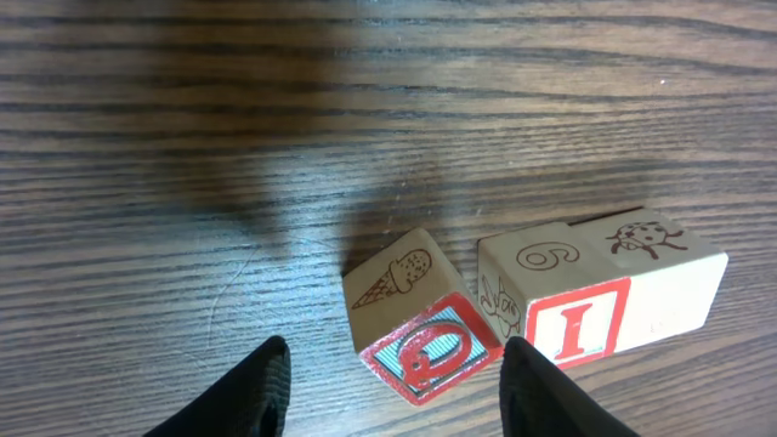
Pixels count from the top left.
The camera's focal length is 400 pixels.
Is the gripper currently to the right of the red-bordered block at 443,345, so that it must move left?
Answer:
no
